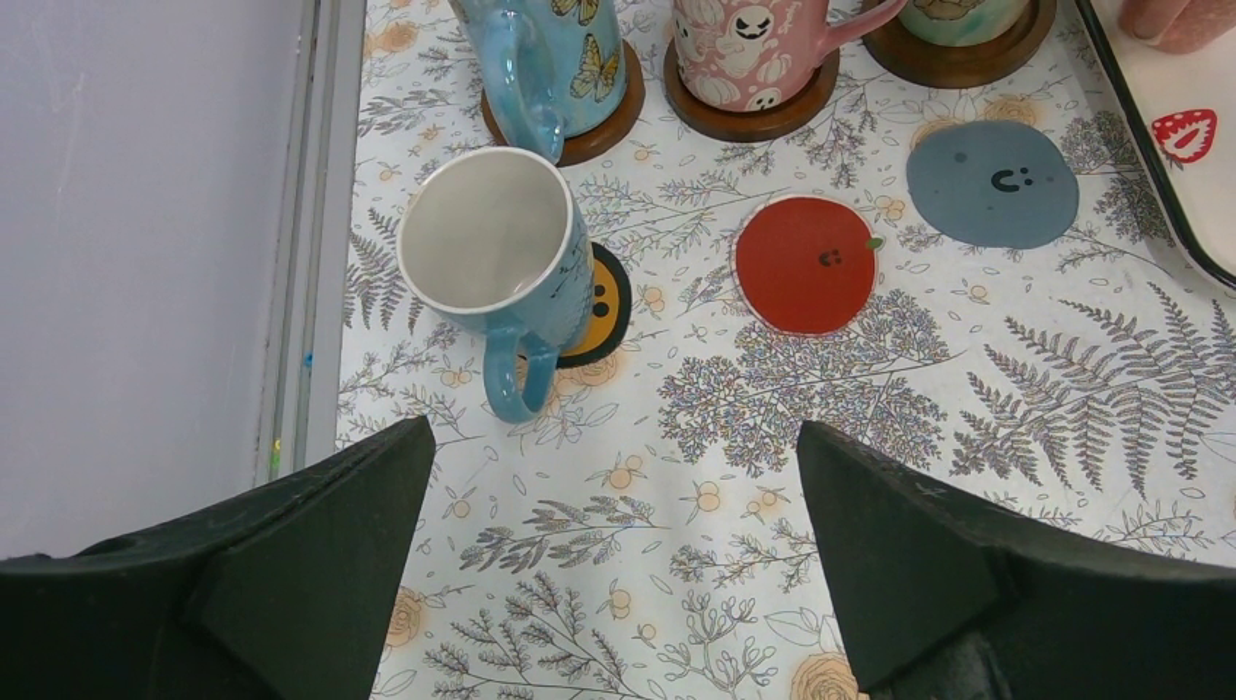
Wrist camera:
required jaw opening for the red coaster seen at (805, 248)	7.7 cm
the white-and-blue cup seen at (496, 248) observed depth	33.2 cm
